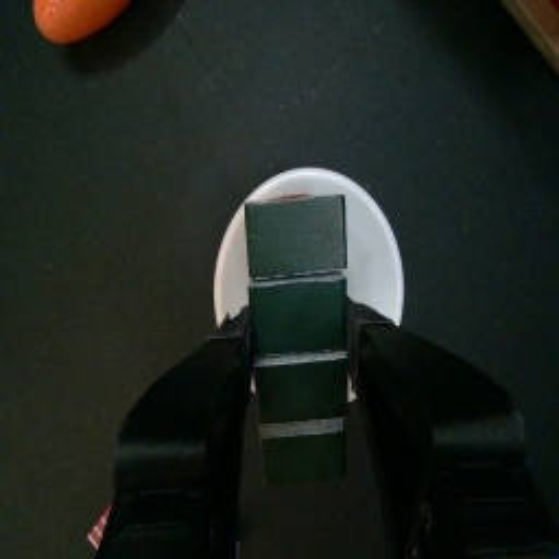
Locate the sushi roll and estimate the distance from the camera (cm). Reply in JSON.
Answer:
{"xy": [295, 295], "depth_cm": 11.2}

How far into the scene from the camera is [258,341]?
115 millimetres

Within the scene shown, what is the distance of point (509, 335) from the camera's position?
18.1 cm

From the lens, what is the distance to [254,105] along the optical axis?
17.4cm

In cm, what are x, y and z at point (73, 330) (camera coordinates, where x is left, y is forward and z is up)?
(11.5, 18.7, -2.2)

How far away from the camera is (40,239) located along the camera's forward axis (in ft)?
0.601

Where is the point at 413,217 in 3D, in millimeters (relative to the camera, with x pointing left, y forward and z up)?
(-68, 177, 23)

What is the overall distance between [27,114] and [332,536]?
238 mm

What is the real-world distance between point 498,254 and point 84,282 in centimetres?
22.1

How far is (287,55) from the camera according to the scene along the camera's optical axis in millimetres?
171

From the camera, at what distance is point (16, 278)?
7.31 inches

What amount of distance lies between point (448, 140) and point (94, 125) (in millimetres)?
182

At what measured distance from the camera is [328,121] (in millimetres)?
173

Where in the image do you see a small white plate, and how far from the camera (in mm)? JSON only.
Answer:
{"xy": [376, 258], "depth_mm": 174}

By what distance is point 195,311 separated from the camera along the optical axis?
0.184 meters

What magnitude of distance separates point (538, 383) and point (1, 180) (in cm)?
29.9
